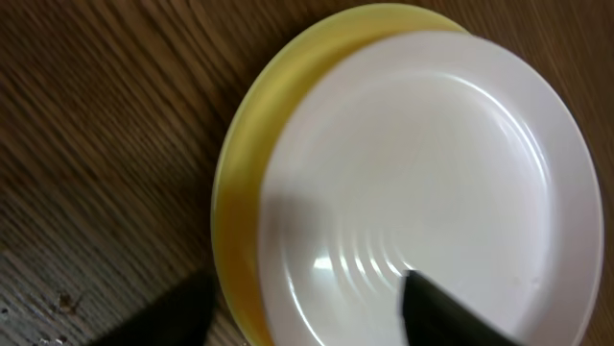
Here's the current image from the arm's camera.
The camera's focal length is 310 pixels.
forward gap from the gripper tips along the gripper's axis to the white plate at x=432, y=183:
7 centimeters
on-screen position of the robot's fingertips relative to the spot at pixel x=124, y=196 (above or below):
below
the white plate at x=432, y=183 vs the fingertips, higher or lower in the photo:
higher
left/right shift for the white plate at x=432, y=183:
right: 6 centimeters
